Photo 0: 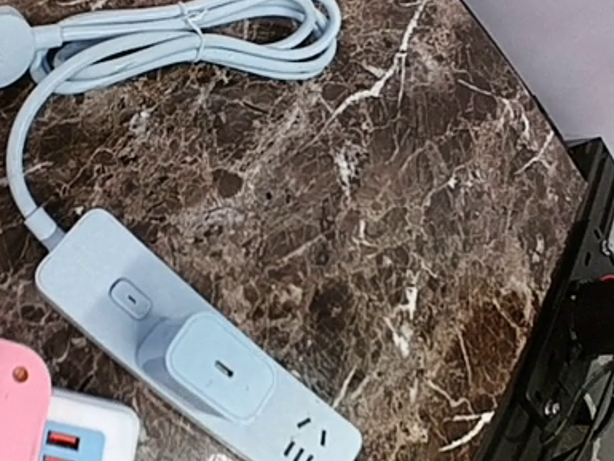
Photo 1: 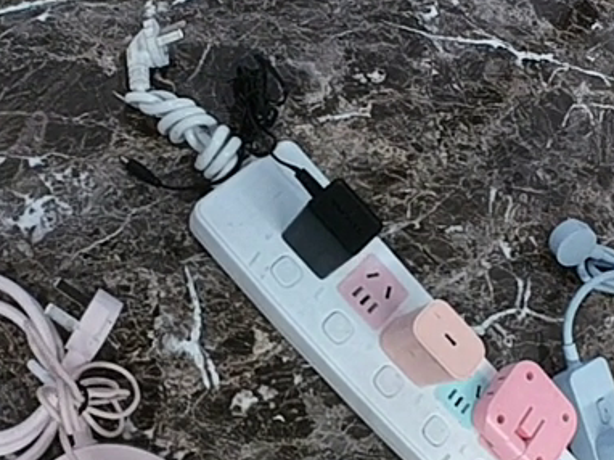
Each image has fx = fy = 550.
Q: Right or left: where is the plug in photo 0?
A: Left.
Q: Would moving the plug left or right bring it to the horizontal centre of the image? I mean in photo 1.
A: Left.
